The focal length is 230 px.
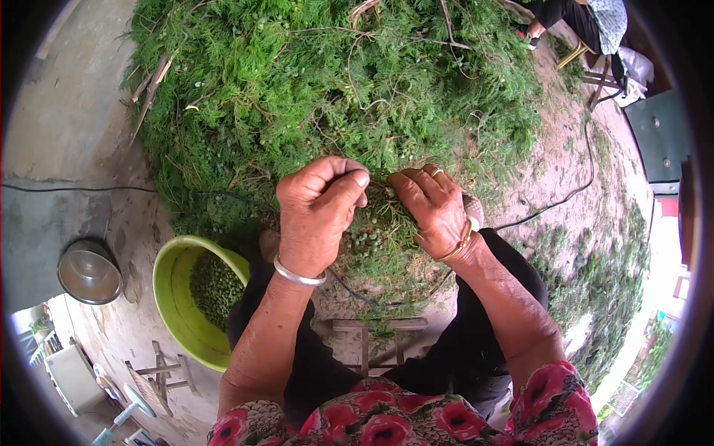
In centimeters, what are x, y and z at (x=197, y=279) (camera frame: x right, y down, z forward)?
(-56.2, 24.4, 69.8)

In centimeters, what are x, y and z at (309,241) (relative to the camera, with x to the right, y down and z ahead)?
(-3.1, 2.3, 18.7)

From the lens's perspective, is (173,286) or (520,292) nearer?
(520,292)

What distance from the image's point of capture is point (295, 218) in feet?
0.62

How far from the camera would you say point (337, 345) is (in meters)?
0.70

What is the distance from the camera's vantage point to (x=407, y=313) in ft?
2.25

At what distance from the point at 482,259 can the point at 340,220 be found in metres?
0.18

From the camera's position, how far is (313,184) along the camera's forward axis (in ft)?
0.65

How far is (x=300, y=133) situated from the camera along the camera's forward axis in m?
0.65

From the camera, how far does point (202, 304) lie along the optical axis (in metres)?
0.70

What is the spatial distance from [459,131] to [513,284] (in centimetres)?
55.6

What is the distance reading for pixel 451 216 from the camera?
0.724 feet

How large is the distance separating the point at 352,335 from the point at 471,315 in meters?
0.48

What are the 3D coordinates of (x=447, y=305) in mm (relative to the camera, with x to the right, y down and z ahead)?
(341, 311, 682)

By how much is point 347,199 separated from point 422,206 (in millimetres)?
77

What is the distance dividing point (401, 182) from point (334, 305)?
0.58 metres

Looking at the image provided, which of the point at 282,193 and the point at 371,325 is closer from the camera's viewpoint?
the point at 282,193

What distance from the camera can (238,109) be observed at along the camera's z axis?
424mm

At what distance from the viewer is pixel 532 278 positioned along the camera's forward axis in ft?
0.81

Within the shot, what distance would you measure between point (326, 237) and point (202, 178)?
0.57 m
